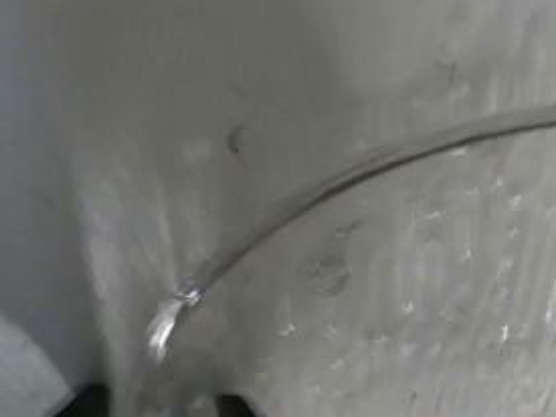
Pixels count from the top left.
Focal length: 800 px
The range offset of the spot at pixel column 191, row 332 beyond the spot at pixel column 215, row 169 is 20 mm.
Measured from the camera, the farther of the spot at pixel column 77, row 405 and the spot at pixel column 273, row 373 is the spot at pixel column 273, row 373.
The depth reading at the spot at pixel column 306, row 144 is 117 mm.
